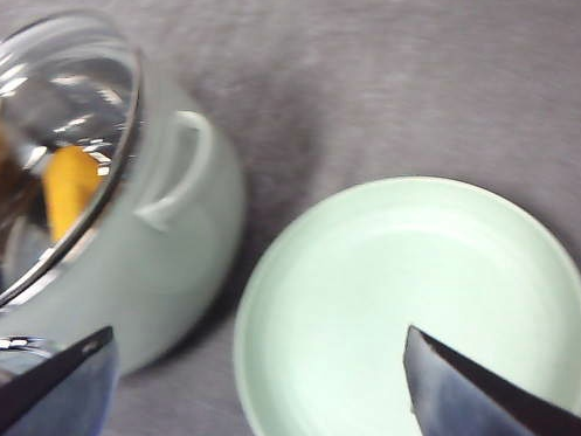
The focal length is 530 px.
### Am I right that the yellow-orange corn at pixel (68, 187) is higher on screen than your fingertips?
yes

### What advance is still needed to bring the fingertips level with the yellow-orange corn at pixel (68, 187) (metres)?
0.268

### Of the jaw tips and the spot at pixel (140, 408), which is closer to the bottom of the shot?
the spot at pixel (140, 408)

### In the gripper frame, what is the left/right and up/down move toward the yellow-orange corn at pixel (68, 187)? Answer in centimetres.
left: 14.4 and down: 3.5

